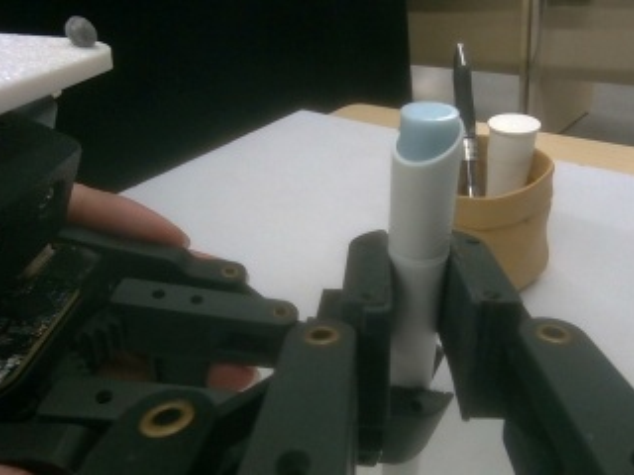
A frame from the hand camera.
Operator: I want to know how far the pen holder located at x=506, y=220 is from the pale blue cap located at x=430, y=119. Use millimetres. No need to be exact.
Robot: 157 mm
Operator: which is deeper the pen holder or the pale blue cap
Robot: The pen holder
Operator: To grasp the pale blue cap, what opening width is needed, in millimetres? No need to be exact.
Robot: 10 mm
